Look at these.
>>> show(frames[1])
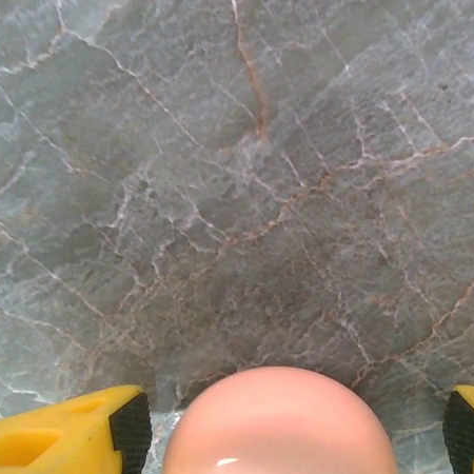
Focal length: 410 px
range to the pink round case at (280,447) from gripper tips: 0.02 meters
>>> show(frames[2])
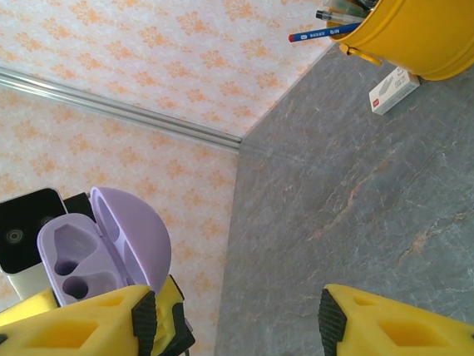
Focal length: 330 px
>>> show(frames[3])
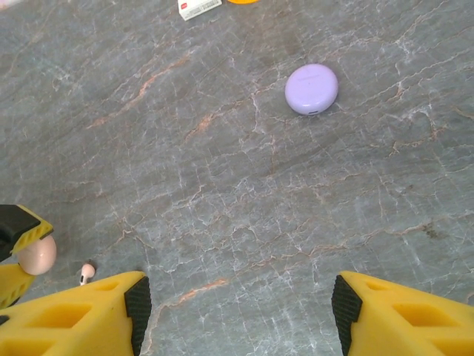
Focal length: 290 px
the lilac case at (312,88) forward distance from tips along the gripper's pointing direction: 0.21 meters
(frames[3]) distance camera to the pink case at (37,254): 0.29 meters
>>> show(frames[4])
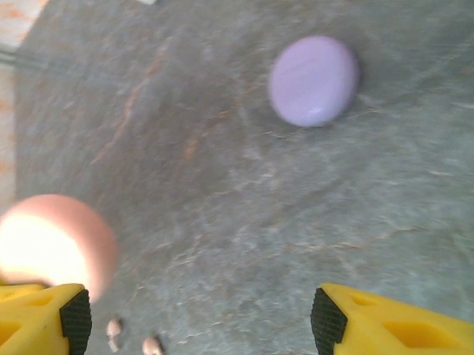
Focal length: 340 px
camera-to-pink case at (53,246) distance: 0.12 meters
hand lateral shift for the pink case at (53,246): 0.05 meters left
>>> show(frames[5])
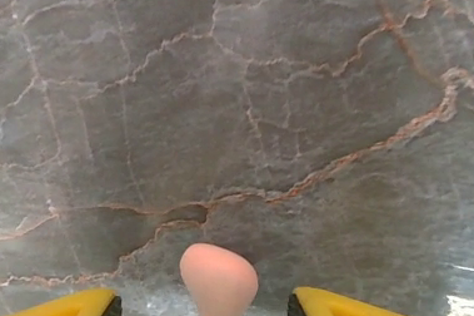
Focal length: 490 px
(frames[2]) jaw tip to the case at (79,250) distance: 0.06 meters
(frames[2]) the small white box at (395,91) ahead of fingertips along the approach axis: 0.29 meters
